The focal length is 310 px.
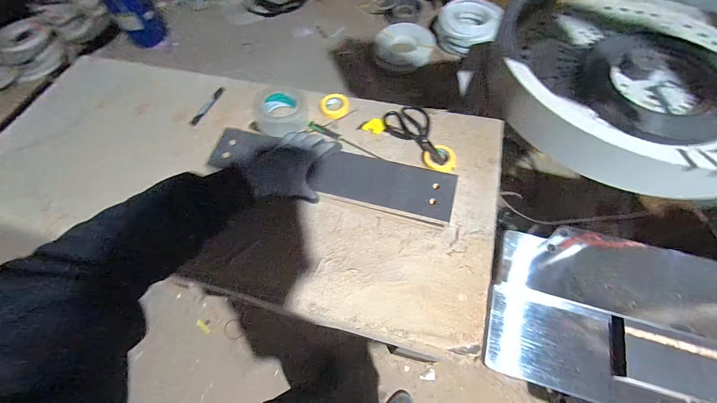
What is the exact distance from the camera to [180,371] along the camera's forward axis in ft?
4.318

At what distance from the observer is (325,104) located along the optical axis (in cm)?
73.5

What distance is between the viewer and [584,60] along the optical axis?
75.1cm

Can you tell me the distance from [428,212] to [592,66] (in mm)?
583

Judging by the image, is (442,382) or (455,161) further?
(442,382)

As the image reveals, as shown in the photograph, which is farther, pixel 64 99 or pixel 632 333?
pixel 64 99

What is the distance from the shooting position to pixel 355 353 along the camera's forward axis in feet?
4.442

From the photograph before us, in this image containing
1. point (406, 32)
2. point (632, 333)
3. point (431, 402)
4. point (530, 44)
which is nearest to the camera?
point (632, 333)

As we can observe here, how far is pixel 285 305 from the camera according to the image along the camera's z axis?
1.805ft

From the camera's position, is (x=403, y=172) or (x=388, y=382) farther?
(x=388, y=382)

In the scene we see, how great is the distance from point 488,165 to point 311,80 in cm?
220.9

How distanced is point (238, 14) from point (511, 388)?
2805 millimetres

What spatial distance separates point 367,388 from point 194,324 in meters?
0.808

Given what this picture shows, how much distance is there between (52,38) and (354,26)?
73.73 inches

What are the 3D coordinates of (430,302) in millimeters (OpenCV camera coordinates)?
(123, 173, 533)

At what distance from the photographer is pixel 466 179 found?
0.635 metres

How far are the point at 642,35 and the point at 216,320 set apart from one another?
175.5 centimetres

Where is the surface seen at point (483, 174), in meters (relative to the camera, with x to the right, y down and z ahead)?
(0.256, -0.056, 0.634)

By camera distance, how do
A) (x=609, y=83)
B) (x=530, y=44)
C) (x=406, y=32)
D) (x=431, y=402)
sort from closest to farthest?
(x=609, y=83) → (x=530, y=44) → (x=431, y=402) → (x=406, y=32)

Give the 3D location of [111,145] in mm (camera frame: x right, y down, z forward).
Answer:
(-607, -137, 764)

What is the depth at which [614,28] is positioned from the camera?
77.8cm

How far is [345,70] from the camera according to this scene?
211.1cm

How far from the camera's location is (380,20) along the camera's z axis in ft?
7.818
